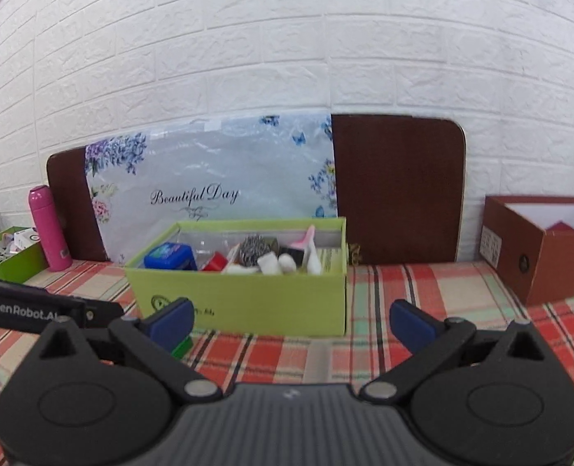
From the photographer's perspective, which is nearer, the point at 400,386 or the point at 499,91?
the point at 400,386

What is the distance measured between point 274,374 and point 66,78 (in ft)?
2.30

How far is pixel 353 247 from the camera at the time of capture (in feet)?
1.63

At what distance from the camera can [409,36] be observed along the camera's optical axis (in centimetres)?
37.9

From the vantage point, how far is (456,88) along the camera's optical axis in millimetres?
395

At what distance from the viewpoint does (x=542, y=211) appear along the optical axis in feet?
1.39

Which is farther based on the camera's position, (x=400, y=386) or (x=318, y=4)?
(x=318, y=4)

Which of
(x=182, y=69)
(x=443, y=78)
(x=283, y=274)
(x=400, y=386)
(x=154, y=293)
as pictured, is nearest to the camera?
(x=400, y=386)

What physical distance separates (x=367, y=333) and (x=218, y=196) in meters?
0.32

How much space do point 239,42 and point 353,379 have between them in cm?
50.1

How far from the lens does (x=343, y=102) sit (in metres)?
0.44

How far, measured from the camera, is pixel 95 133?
516 millimetres

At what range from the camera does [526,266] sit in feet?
1.03

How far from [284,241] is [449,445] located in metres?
0.43

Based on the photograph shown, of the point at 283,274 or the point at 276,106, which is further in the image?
the point at 276,106

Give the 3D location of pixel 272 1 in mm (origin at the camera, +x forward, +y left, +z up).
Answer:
(389, 24, 371)

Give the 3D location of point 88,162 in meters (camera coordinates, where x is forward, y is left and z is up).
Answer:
(0.515, 0.403, 0.140)

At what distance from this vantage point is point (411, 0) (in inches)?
13.91

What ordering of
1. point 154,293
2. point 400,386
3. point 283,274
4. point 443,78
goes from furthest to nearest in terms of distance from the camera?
point 443,78 > point 154,293 > point 283,274 > point 400,386

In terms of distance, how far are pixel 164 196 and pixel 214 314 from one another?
10.29 inches

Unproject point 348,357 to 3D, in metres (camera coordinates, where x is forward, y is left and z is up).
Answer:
(0.313, -0.067, -0.137)

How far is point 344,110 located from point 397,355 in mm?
356

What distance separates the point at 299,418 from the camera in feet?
0.16
